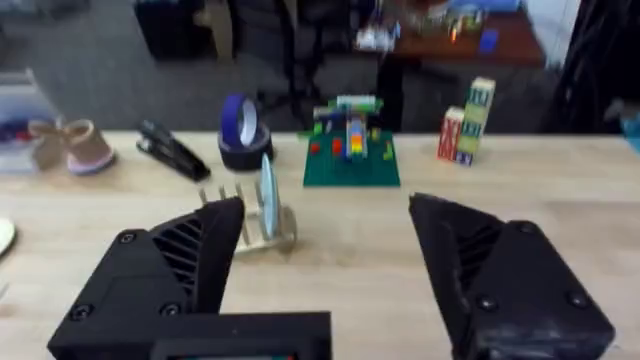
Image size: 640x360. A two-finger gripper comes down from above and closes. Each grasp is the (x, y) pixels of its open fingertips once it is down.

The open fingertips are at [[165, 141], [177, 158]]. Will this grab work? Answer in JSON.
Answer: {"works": false, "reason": "too_narrow"}

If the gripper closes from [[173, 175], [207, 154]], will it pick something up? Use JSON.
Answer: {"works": false, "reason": "off_balance"}

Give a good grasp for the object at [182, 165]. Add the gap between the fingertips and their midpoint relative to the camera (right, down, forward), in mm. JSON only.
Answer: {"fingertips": [[154, 158], [187, 140]], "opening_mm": 67, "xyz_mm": [-272, -45, 650]}

